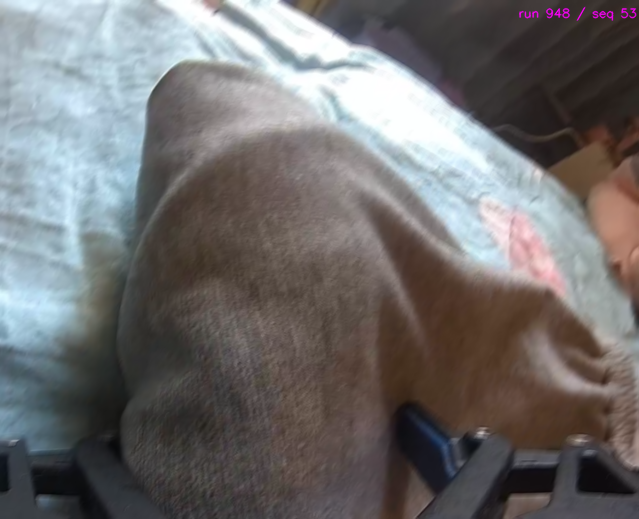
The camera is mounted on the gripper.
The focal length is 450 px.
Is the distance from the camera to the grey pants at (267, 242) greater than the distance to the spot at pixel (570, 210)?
no

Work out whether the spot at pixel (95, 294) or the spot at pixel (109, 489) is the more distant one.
the spot at pixel (95, 294)

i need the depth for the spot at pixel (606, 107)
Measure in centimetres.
approximately 135.3 cm

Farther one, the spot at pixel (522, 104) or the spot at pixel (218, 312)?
the spot at pixel (522, 104)

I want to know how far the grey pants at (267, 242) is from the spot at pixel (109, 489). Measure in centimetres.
approximately 6.6 cm

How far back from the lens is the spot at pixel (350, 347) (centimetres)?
approximately 11.0 cm

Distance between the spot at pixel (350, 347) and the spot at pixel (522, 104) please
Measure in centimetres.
approximately 151.3 cm

